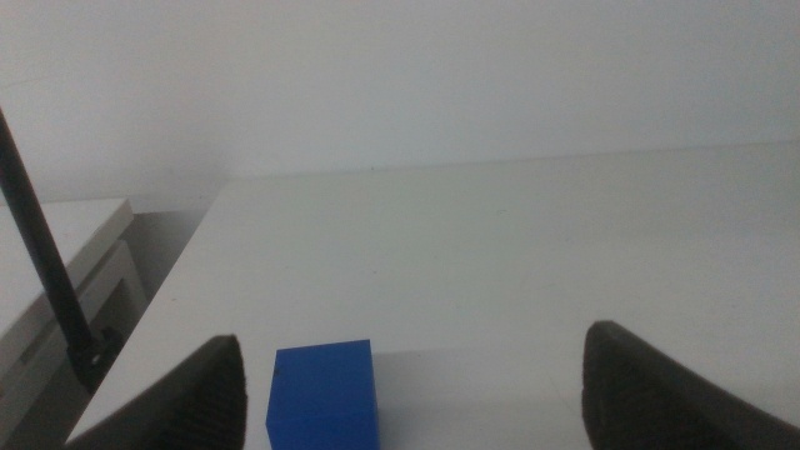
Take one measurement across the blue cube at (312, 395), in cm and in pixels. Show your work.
Actual size ≈ 5.2 cm
Opposite edges: (270, 395), (375, 395)
Size in pixels = 375 - 270 = 105 px
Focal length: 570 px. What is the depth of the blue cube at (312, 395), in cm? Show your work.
Depth = focal length × actual size / size in pixels = 570 × 5.2 / 105 = 28.2 cm
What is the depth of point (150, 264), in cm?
72.5
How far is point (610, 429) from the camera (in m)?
0.105
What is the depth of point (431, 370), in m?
0.362
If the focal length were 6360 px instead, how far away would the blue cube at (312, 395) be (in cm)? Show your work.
Depth = focal length × actual size / size in pixels = 6360 × 5.2 / 105 = 315.0 cm
